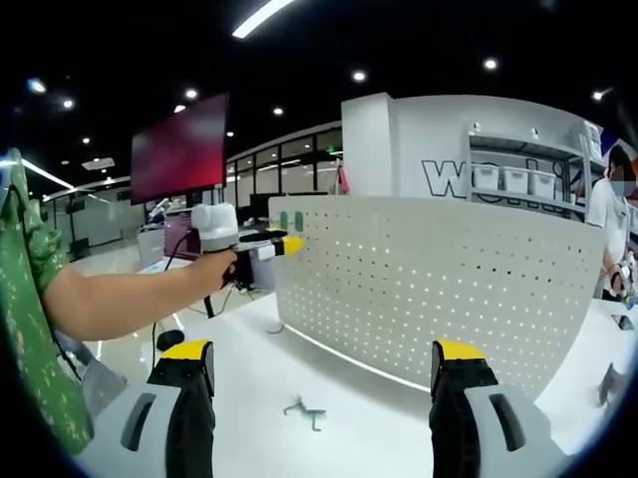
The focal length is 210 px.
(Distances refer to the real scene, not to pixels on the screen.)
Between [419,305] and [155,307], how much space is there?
1.369ft

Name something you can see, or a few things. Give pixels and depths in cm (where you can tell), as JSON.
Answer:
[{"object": "red screen", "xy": [179, 149], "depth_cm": 58.6}, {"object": "small grey metal hook", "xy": [304, 409], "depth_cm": 30.8}, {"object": "green sleeve", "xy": [44, 251]}]

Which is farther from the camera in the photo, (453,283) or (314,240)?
(314,240)

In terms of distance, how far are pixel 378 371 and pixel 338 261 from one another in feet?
0.881

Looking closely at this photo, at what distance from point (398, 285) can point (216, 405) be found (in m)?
0.424

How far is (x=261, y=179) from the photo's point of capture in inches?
194.88

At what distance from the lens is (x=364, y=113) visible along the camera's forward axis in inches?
94.09

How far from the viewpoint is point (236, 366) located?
16.13 inches

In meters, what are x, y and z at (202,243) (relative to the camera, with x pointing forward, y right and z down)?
(0.297, -0.191, -0.005)

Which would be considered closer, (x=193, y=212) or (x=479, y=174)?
(x=193, y=212)

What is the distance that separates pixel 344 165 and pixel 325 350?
2.685m

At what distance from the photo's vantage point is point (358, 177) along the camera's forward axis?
2.678 metres

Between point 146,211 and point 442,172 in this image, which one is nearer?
point 442,172

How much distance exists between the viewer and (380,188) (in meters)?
2.521

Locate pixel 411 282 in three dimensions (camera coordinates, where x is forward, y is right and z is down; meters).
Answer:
(0.320, 0.144, 0.059)

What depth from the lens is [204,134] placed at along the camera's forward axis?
0.564 metres

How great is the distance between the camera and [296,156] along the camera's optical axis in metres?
4.196

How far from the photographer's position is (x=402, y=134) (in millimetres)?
2406
